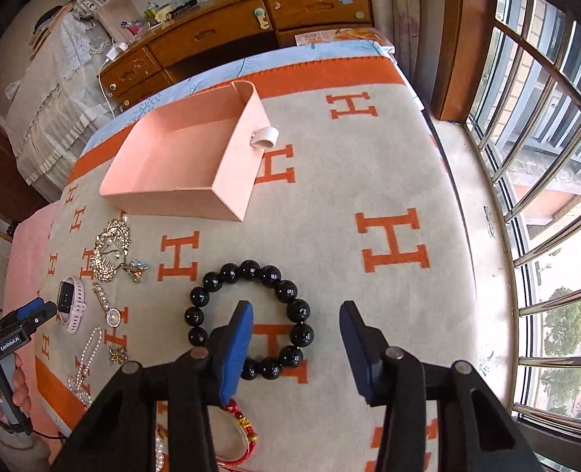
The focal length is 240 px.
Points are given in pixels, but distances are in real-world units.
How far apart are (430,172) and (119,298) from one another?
311 millimetres

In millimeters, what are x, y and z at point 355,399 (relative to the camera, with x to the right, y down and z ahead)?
(40, 102, 121)

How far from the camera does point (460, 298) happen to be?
127 mm

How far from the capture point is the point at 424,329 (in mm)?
127

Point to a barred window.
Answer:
(550, 169)

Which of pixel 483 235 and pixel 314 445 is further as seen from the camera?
pixel 483 235

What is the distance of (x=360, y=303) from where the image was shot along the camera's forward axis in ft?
0.47

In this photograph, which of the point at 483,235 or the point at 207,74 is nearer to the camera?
the point at 207,74

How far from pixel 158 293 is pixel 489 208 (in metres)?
0.71

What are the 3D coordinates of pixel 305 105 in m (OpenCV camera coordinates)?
(0.015, -0.137, 0.227)

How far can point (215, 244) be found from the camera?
188 millimetres

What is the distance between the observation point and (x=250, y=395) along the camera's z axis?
0.14m

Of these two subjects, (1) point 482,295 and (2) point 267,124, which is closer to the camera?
(2) point 267,124

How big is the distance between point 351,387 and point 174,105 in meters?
0.32

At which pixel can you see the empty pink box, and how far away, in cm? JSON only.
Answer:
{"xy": [176, 161], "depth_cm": 24.2}

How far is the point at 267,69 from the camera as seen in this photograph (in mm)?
286

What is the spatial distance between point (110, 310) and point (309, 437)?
0.22 metres

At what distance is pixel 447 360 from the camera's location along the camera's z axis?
11.5 centimetres

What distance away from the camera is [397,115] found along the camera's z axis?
19.5 centimetres

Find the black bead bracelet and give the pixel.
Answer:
[298,311]
